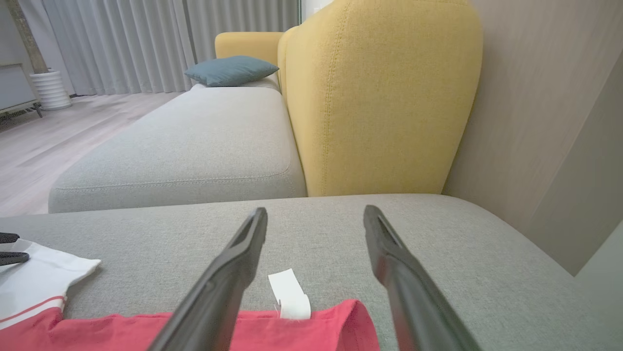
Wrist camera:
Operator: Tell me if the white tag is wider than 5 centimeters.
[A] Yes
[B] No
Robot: B
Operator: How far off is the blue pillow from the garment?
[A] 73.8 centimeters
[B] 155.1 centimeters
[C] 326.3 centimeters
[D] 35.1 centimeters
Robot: B
